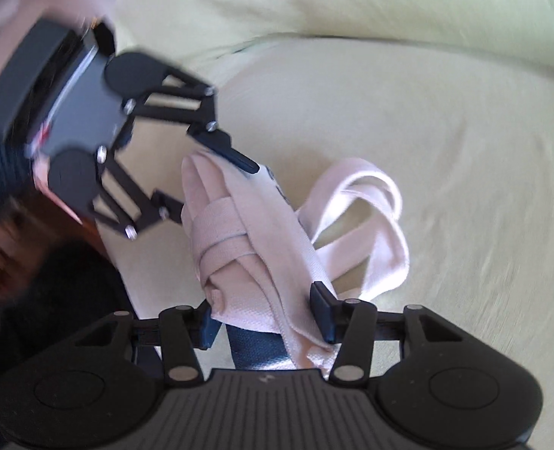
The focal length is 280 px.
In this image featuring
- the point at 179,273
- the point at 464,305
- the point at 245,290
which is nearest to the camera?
the point at 245,290

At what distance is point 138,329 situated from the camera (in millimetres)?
73

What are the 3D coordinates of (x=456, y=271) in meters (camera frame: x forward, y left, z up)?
(0.167, -0.125, -0.032)

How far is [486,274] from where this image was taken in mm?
156

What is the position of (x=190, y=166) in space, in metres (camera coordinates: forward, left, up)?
(0.167, 0.053, 0.036)

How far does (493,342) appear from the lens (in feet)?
0.434

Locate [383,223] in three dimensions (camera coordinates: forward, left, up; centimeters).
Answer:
(18.4, -7.3, 0.1)

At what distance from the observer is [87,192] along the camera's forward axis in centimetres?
14.9

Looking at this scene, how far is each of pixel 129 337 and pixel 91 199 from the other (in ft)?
0.414

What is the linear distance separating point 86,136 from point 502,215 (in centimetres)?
29.3

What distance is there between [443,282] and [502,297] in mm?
49

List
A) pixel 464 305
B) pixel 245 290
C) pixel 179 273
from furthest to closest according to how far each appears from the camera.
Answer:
pixel 179 273
pixel 464 305
pixel 245 290

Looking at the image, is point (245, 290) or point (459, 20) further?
point (459, 20)

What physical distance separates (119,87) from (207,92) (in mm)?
55

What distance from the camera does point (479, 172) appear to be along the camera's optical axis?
0.192 metres

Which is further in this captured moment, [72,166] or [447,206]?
[447,206]

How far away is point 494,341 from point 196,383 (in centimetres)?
18.4

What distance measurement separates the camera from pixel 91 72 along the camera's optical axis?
122 millimetres

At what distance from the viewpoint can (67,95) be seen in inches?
4.69

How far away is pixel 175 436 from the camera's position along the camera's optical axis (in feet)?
0.112

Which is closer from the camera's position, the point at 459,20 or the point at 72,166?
the point at 72,166

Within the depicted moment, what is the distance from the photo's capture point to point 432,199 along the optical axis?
20.2cm

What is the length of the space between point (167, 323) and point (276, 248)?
0.211 feet
